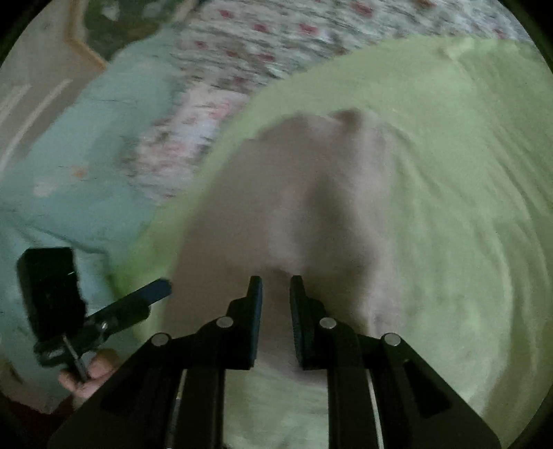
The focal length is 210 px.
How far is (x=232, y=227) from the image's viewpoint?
193mm

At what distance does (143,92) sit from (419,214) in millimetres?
739

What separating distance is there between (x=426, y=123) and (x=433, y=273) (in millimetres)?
182

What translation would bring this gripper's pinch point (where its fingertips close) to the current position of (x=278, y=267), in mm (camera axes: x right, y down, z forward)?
(2, -10, 19)

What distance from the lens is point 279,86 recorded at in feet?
1.484

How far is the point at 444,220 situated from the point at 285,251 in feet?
0.432

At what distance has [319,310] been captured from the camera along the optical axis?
90 mm

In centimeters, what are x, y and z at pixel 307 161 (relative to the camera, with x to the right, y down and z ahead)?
(3.0, -5.9, 17.8)

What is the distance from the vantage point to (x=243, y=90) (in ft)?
1.834

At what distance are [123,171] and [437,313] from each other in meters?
0.734

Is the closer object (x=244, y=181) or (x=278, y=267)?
(x=278, y=267)

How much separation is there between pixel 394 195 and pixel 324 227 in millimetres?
87

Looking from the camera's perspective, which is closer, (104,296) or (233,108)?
(104,296)

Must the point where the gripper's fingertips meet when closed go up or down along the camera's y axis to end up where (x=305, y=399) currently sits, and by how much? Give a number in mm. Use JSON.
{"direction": "down", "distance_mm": 89}

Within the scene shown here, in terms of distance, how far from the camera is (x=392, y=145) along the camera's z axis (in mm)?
194

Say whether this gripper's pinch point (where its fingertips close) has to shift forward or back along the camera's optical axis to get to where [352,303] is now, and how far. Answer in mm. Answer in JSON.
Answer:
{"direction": "back", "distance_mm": 19}

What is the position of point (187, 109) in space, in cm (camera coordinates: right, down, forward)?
(-25.5, -35.7, 52.3)

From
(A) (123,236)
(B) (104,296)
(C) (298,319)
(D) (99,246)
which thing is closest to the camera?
(C) (298,319)

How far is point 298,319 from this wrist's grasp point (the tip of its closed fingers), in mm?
44

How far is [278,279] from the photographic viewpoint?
0.146 metres

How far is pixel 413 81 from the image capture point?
21.1cm

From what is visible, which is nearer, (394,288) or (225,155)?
(394,288)

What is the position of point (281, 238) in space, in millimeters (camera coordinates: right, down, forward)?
(6, 7, 155)

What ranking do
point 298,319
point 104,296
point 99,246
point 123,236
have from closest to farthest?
point 298,319 → point 104,296 → point 99,246 → point 123,236

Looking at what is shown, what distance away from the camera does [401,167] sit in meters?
0.177

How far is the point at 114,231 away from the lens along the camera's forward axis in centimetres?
48.3

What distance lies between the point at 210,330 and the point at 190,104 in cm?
65.0
